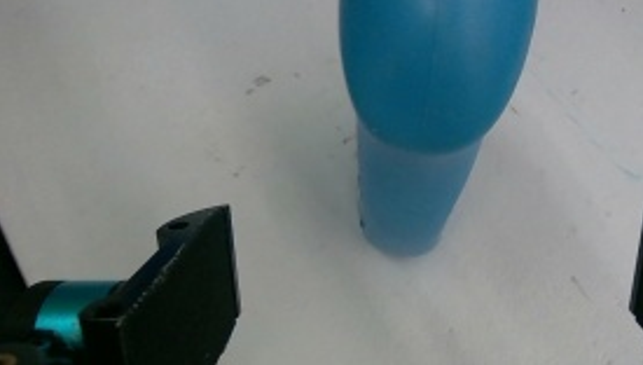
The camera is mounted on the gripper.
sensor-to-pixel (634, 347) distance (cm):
23.8
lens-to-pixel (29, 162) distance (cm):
30.9
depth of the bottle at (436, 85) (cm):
13.1
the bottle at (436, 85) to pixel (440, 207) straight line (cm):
8.3
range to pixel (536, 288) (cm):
25.4
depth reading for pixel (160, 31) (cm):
33.3
